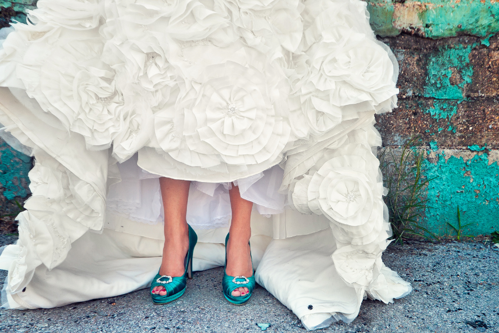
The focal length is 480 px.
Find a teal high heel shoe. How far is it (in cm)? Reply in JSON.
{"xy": [176, 281], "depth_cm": 139.5}
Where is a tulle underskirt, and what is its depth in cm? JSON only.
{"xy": [200, 196], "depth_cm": 159.5}
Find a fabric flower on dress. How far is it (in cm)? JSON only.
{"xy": [225, 120], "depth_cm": 119.2}
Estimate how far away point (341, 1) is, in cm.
126.7
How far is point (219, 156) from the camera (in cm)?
122.1
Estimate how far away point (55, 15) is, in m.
1.20
